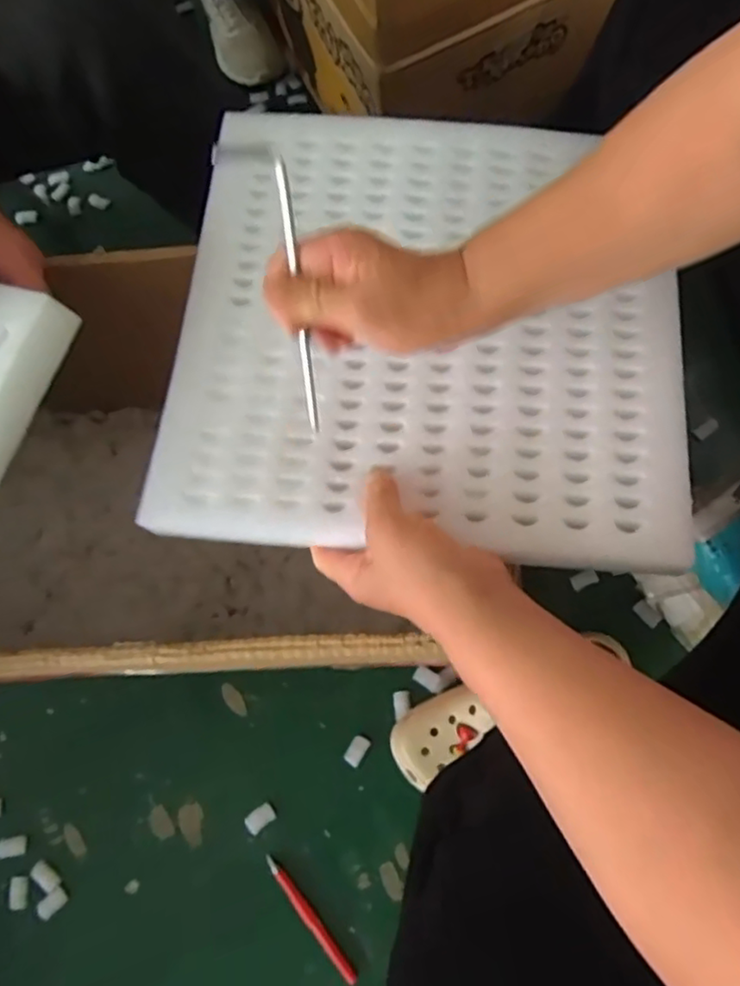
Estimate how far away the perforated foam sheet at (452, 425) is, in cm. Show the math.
Edge pixels: (148, 463), (690, 463)
Actual size parallel to the image plane ≈ 37.7 cm
Size in the image = 690 - 148 = 542 px
Focal length ≈ 640 px
Depth = focal length · actual size / size in the image = 640 · 37.7 / 542 = 44.5 cm
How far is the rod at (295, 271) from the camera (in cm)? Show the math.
Edge pixels: (279, 156), (316, 434)
Actual size parallel to the image plane ≈ 15.4 cm
Size in the image = √((316 - 279)² + (434 - 156)²) = 280 px
Depth = focal length · actual size / size in the image = 640 · 15.4 / 280 = 35.2 cm
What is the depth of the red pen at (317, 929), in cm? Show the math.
Edge pixels: (267, 855), (355, 985)
Actual size parallel to the image plane ≈ 15.4 cm
Size in the image = √((355 - 267)² + (985 - 855)²) = 157 px
Depth = focal length · actual size / size in the image = 640 · 15.4 / 157 = 62.8 cm
